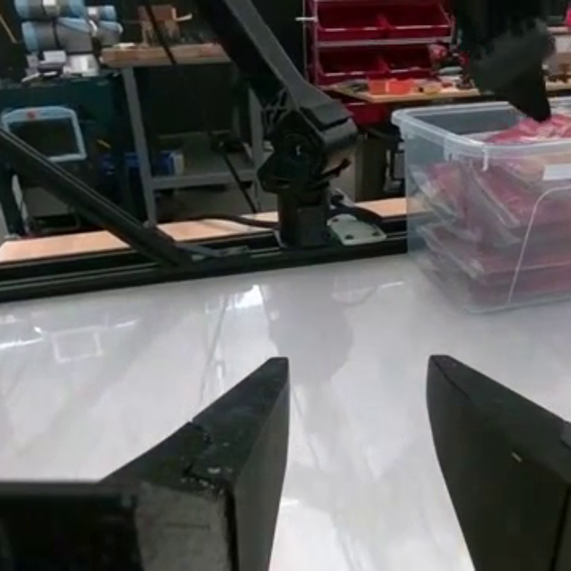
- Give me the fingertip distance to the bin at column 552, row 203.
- 34.3 centimetres
